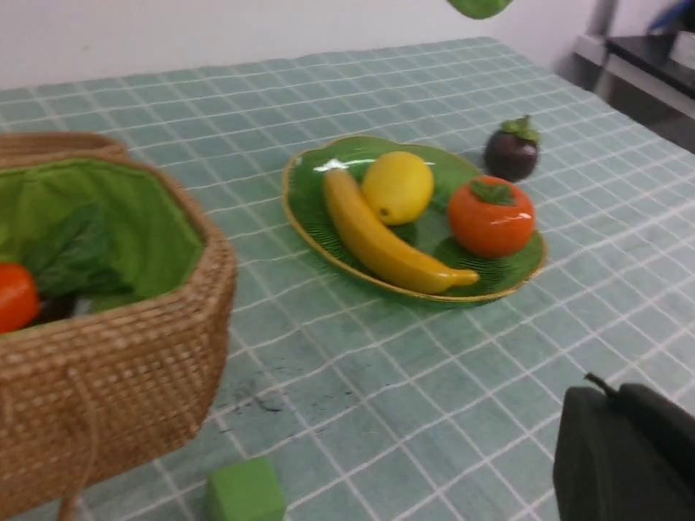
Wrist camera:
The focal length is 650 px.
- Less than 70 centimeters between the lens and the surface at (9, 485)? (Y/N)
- Y
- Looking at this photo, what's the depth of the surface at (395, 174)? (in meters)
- Estimated at 0.614 meters.
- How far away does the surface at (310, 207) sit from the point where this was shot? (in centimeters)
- That's 62.3 centimeters.
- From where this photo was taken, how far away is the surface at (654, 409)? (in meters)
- Somewhere near 0.103 meters.
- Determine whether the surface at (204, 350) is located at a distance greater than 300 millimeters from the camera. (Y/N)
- Y
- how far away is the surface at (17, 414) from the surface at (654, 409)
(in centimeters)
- Roughly 29.9 centimeters in a straight line.
